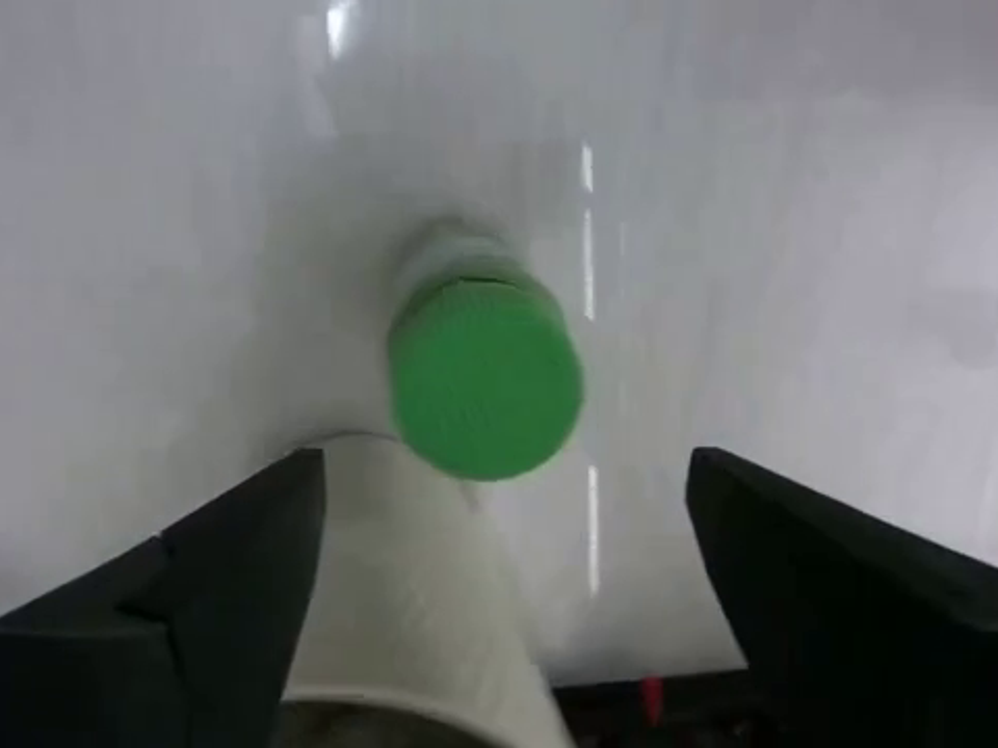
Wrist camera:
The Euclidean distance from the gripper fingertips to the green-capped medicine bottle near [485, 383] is 42mm.
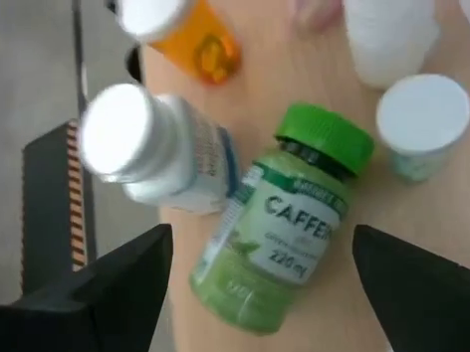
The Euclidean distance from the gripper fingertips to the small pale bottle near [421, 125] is 62mm.
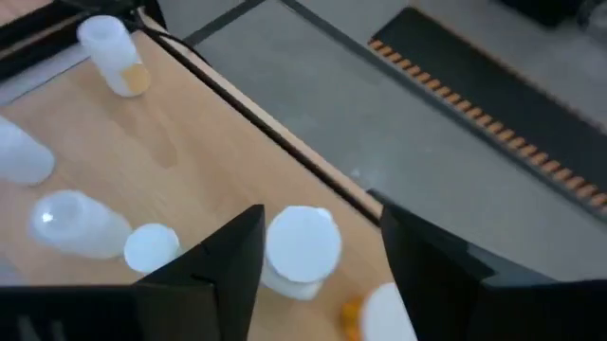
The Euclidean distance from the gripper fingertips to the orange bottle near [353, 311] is 134mm.
